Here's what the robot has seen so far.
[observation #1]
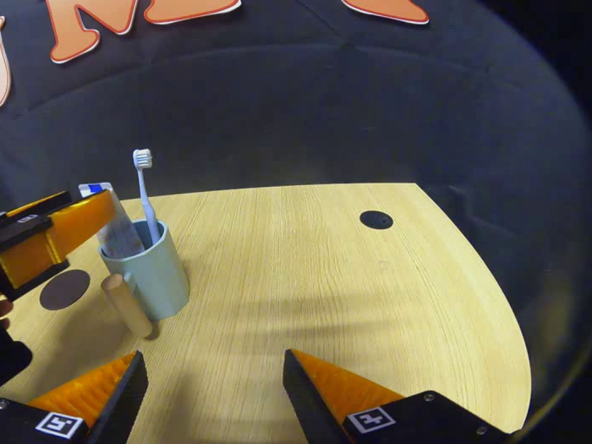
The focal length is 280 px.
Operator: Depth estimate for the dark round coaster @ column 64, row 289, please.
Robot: 27.6 centimetres
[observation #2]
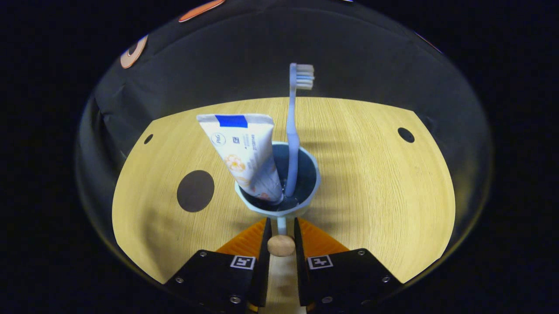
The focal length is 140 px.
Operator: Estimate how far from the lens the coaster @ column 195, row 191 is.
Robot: 23.0 centimetres
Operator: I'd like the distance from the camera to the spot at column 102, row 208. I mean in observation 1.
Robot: 18.0 centimetres
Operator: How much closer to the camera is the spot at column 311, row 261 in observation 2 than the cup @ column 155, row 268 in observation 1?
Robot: 16.2 centimetres
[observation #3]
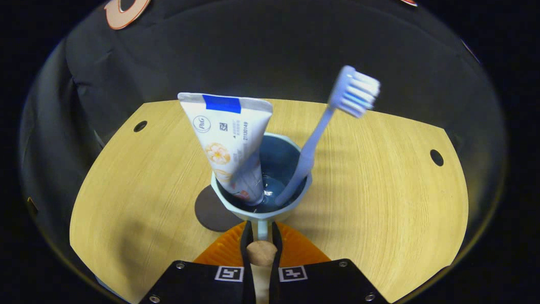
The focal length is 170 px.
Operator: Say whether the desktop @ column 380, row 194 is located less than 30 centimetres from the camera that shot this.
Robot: Yep
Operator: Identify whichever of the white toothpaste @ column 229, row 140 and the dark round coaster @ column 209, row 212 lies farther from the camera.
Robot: The dark round coaster
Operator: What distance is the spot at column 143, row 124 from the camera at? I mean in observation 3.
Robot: 38.3 centimetres
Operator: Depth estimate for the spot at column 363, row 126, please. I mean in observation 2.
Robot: 26.8 centimetres
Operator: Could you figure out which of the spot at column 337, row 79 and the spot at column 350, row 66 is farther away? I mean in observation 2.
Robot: The spot at column 337, row 79
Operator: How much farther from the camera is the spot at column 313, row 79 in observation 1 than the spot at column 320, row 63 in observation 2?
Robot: 15.3 centimetres
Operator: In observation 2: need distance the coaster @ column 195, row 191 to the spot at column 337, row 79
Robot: 42.7 centimetres
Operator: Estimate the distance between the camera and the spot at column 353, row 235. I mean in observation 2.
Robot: 16.1 centimetres
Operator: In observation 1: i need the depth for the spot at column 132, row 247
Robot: 23.5 centimetres
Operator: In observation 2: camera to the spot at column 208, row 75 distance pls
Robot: 28.3 centimetres
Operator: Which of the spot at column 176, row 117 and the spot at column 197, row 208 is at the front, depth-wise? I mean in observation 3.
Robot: The spot at column 197, row 208
